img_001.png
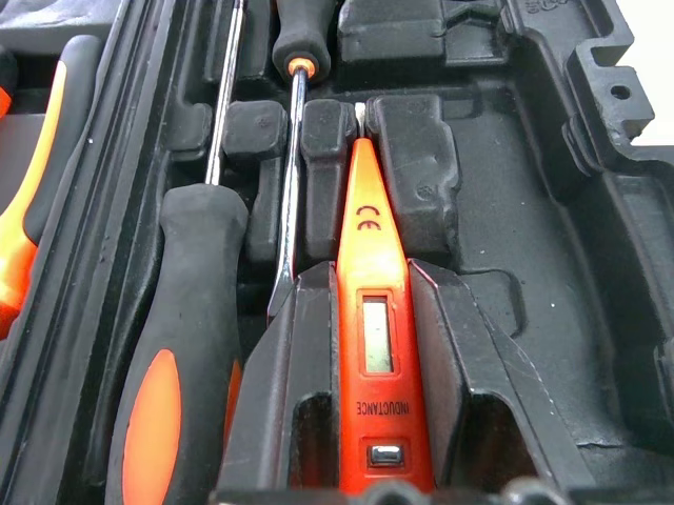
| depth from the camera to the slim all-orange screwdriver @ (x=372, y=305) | 3.4 inches |
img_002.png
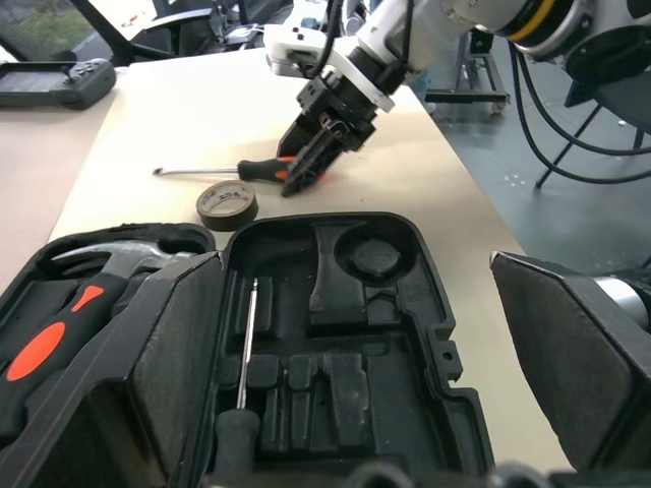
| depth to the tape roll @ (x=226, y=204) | 14.1 inches |
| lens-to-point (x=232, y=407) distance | 8.4 inches |
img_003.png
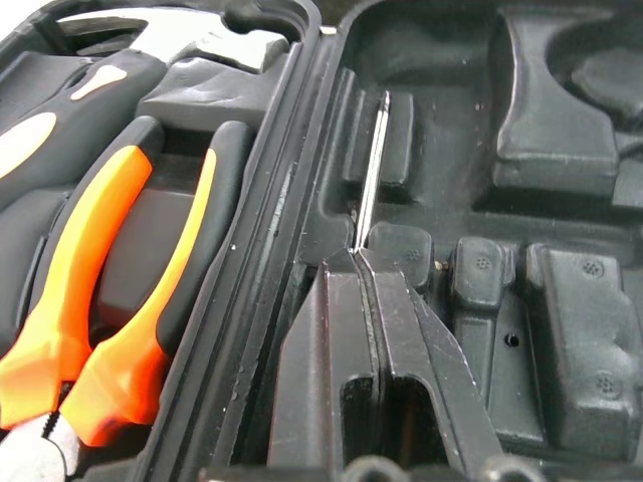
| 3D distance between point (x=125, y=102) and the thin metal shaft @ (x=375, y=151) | 3.7 inches |
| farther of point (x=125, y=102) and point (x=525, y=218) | Point (x=125, y=102) |
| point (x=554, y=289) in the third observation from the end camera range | 4.3 inches |
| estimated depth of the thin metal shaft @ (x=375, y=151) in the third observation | 5.3 inches |
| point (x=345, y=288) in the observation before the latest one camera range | 10.1 inches |
